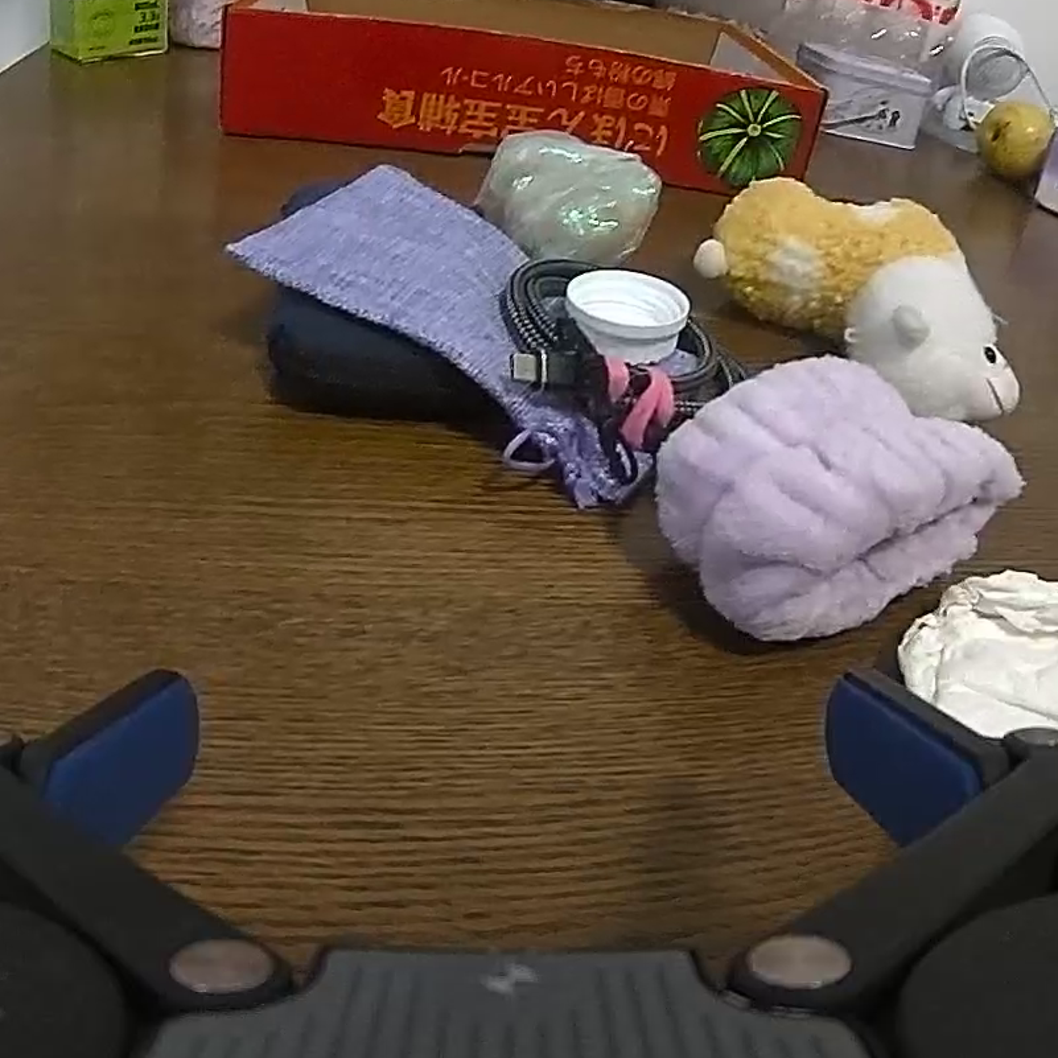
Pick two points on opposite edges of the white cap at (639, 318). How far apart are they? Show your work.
Real size ≈ 4.0 cm
Endpoints: (564, 303), (685, 328)
Apparent size = √((685 − 564)² + (328 − 303)²) = 124 px
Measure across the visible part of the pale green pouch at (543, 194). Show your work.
Real size ≈ 6.6 cm
Endpoints: (485, 176), (648, 226)
Apparent size = √((648 − 485)² + (226 − 176)²) = 170 px
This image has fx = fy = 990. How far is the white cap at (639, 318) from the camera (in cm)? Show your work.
Depth = focal length × real size / apparent size = 990 × 4.0 / 124 = 31.9 cm
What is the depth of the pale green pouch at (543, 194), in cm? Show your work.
Depth = focal length × real size / apparent size = 990 × 6.6 / 170 = 38.4 cm
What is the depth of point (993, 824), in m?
0.08
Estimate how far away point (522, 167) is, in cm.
36.3
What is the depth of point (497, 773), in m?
0.19
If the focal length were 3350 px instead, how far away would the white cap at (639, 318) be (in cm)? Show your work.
Depth = focal length × real size / apparent size = 3350 × 4.0 / 124 = 108.1 cm
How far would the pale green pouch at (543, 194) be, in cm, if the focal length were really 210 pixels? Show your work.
Depth = focal length × real size / apparent size = 210 × 6.6 / 170 = 8.2 cm
